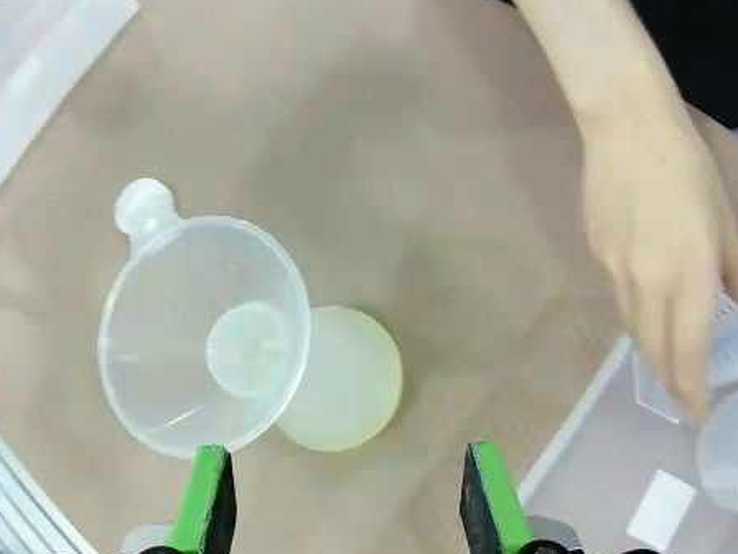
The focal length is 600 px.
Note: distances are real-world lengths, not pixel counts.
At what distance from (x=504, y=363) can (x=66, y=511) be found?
0.39 m

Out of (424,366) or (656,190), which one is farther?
(424,366)

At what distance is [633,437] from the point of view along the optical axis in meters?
0.38

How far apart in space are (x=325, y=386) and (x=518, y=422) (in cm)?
13.9

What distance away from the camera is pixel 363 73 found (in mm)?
498

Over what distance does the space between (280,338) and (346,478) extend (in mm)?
184

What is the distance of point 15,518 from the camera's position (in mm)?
610

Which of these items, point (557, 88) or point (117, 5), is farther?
point (117, 5)

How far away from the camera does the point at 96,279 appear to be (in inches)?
19.79

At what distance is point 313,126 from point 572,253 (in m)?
0.23

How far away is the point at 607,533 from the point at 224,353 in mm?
290

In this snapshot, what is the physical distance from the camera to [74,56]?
21.76 inches

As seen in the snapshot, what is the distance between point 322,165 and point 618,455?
1.043 feet

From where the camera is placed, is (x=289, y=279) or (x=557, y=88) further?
(x=557, y=88)

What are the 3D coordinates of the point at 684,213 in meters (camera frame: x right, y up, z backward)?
(0.159, 0.034, -0.273)

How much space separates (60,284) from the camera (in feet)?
1.68

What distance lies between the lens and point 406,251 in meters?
0.45

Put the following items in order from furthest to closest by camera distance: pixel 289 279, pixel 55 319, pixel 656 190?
pixel 55 319 → pixel 656 190 → pixel 289 279

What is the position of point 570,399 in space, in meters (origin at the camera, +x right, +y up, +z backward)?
(0.143, -0.084, -0.400)

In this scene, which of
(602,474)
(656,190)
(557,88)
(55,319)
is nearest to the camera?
(656,190)

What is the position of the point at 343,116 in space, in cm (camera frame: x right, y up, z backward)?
(-2.0, 13.5, -49.0)

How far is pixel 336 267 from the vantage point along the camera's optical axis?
0.46 metres

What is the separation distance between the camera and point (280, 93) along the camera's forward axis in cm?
50.9
